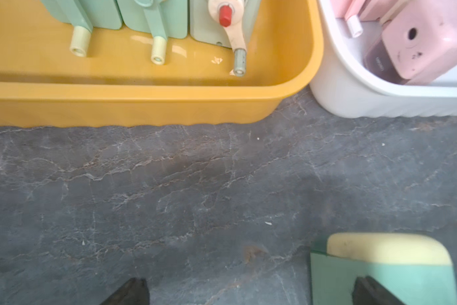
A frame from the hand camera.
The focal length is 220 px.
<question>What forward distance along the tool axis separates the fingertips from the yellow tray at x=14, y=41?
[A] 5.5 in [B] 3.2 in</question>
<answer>[A]</answer>
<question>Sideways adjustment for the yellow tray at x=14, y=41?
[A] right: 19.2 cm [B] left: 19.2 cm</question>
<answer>[B]</answer>
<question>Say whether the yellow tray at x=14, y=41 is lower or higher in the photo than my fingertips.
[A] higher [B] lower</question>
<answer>[A]</answer>
